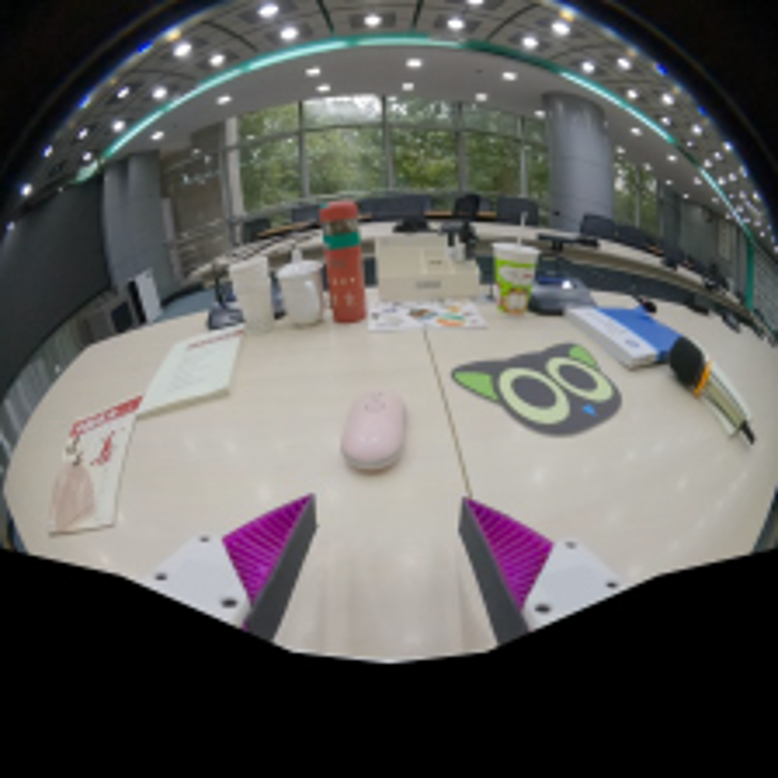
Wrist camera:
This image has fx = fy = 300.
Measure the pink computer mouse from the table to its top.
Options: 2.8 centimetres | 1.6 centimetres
2.8 centimetres
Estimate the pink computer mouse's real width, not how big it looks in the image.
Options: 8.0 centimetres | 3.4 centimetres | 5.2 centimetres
5.2 centimetres
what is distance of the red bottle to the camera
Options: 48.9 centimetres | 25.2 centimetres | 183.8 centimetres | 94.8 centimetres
48.9 centimetres
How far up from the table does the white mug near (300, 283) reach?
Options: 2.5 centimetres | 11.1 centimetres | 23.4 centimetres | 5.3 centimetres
11.1 centimetres
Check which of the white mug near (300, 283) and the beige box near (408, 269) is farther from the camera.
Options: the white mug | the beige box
the beige box
